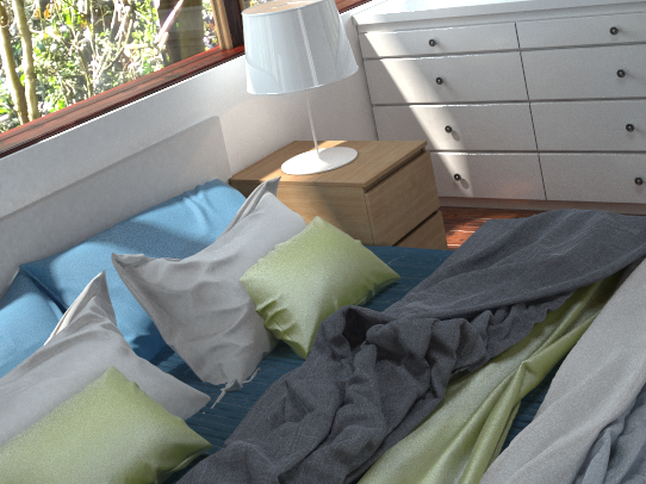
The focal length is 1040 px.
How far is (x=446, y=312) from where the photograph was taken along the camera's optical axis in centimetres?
258

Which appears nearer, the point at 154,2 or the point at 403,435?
the point at 403,435

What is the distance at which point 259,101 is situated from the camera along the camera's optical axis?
13.1 ft

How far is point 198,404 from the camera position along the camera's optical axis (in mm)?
2748

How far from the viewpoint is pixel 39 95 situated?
3311 millimetres

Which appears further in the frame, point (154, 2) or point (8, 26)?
point (154, 2)

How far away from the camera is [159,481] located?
244 centimetres

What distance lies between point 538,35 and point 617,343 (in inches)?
69.8

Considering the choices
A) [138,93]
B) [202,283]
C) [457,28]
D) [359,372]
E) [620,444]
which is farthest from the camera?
[457,28]

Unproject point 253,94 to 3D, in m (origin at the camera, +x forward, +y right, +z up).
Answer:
(3.95, -0.27, 0.55)

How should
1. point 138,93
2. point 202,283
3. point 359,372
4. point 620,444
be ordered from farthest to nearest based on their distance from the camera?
point 138,93 > point 202,283 > point 359,372 > point 620,444

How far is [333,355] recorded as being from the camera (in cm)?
257

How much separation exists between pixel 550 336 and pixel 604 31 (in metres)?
1.67

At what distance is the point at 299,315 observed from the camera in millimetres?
2893

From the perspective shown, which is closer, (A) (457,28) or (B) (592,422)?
(B) (592,422)

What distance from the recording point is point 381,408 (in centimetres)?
238

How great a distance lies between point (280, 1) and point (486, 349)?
5.63ft

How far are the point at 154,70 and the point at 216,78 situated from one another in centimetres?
23

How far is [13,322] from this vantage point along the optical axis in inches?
112

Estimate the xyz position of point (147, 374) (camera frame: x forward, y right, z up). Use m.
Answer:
(2.69, -0.43, -0.31)

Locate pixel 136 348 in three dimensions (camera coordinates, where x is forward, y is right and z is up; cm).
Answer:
(300, -51, -28)

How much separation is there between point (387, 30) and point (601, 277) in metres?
1.98

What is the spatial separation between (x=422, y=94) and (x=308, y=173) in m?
0.96
